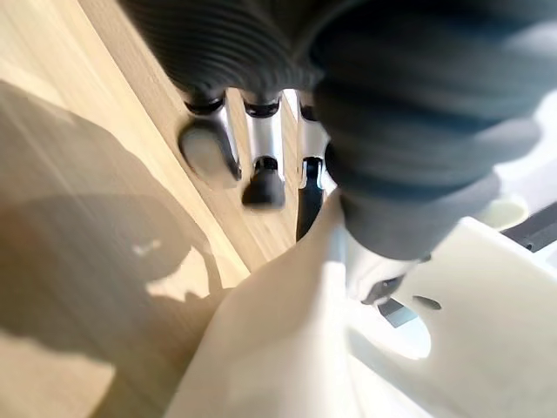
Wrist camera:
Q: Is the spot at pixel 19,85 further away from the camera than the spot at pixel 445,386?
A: No
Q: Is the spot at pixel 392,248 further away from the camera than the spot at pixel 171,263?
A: No
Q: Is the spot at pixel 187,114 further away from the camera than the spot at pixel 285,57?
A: Yes
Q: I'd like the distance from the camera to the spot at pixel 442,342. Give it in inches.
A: 7.0 inches
